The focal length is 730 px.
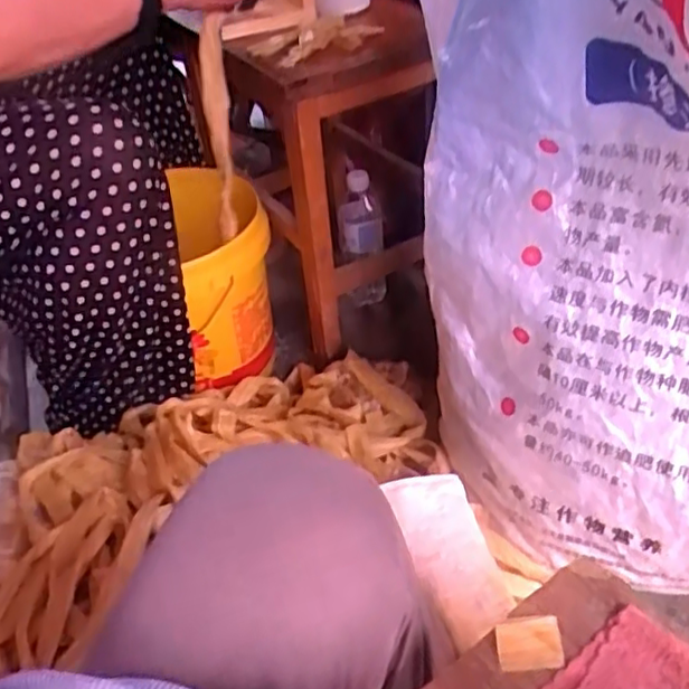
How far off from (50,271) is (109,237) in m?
0.063

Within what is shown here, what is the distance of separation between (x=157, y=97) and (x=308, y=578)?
827 mm

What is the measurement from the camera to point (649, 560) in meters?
0.620

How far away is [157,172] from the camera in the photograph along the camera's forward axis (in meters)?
0.686

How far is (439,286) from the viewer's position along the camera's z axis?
2.218 feet

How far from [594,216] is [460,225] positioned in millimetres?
114

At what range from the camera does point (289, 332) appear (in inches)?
42.87

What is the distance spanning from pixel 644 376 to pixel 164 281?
1.534ft

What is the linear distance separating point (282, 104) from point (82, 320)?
29.5 cm

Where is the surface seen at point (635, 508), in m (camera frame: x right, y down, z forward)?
(0.235, 0.132, 0.592)

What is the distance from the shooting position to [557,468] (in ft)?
2.054

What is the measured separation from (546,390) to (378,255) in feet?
1.329

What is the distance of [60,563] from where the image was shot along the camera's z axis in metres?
0.590

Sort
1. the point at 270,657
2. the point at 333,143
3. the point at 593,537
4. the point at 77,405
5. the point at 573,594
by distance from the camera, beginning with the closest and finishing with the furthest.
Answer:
the point at 270,657 → the point at 573,594 → the point at 593,537 → the point at 77,405 → the point at 333,143

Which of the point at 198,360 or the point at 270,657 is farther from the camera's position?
the point at 198,360

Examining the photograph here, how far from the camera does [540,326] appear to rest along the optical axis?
58.1cm

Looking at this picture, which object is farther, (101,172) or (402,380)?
(402,380)

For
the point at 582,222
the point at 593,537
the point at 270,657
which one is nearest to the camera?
the point at 270,657

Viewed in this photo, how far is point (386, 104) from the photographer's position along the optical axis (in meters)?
1.059

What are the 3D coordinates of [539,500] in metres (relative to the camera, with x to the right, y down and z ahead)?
(0.173, 0.138, 0.650)

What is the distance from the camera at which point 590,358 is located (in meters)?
0.569

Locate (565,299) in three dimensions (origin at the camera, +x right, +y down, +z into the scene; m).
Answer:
(0.173, -0.035, 0.572)

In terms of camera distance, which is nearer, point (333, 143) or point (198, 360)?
point (198, 360)
